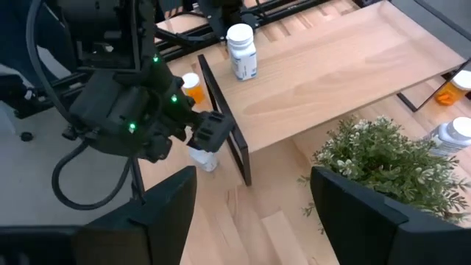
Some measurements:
The forward distance from the fingertips along the tool axis to the white bottle at [241, 46] is 29 centimetres.
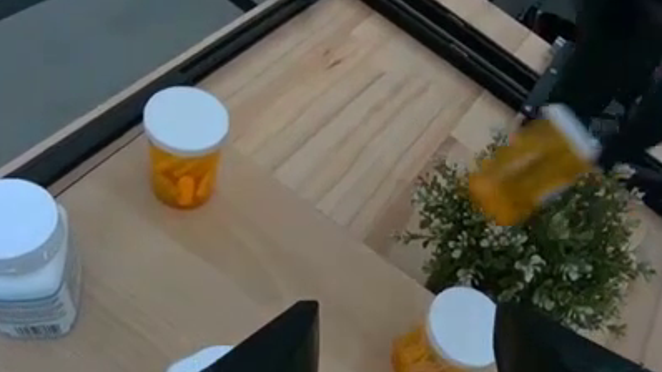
The forward distance from the fingertips along the tool axis to the orange medicine bottle at [549, 155] is 19 centimetres.
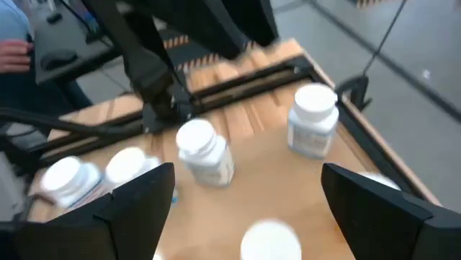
The forward distance from the fingertips along the tool axis to the white bottle at [314, 114] is 14 centimetres.
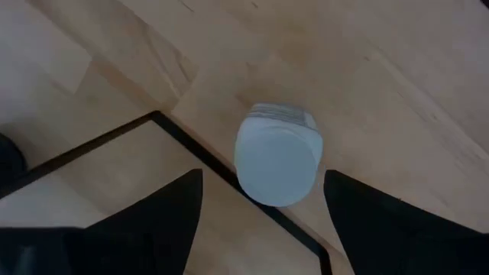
The forward distance from the fingertips along the tool axis to the white bottle at [279, 142] is 2 centimetres.
